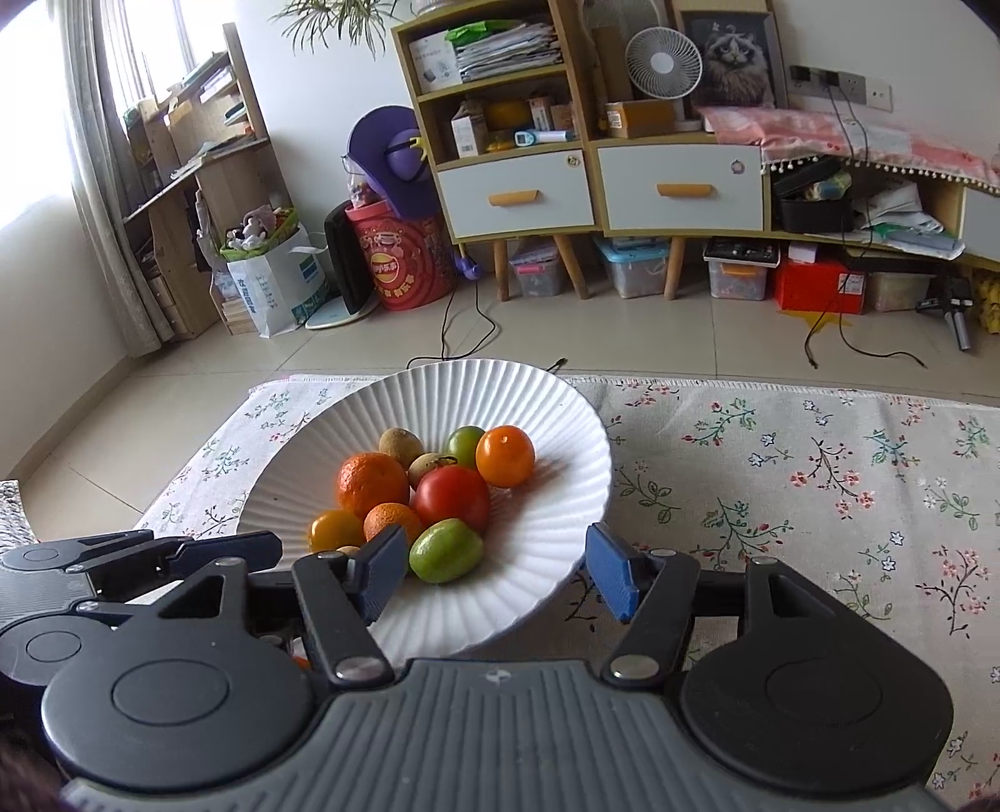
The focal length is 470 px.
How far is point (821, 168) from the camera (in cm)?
67.1
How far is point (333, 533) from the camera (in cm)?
21.8
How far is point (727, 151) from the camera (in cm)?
74.8
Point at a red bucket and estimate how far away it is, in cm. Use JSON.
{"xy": [411, 260], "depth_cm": 125.4}
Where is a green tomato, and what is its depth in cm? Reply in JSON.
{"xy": [445, 551], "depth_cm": 19.6}
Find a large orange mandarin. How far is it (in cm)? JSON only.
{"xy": [369, 480], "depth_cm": 23.8}
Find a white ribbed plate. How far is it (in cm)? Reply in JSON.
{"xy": [539, 523], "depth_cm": 21.1}
